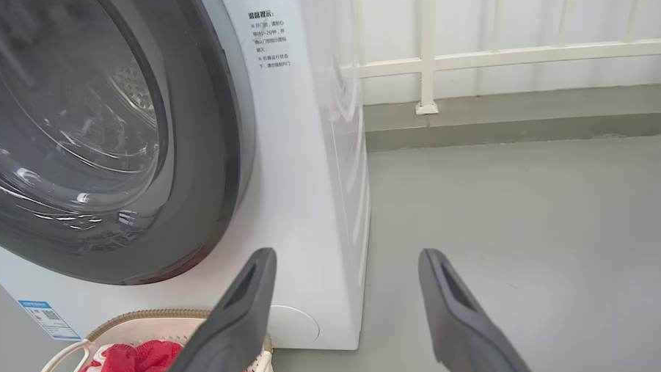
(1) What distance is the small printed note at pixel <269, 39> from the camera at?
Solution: Approximately 33.6cm.
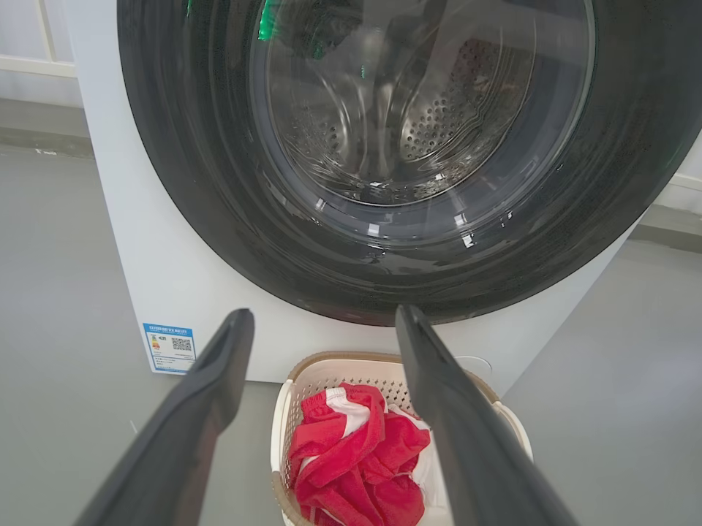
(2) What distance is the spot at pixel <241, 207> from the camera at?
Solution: Approximately 39.1cm.
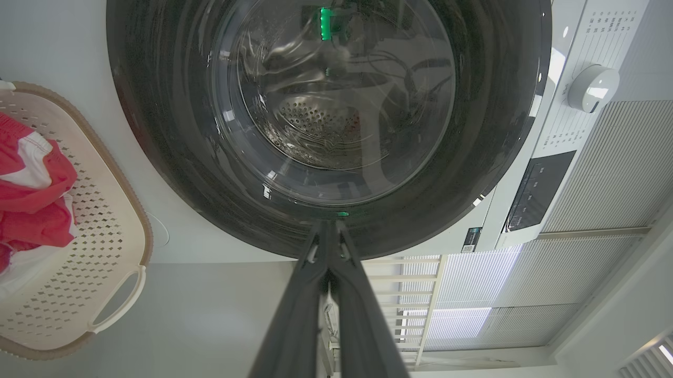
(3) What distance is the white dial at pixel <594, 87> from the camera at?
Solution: Approximately 32.0cm.
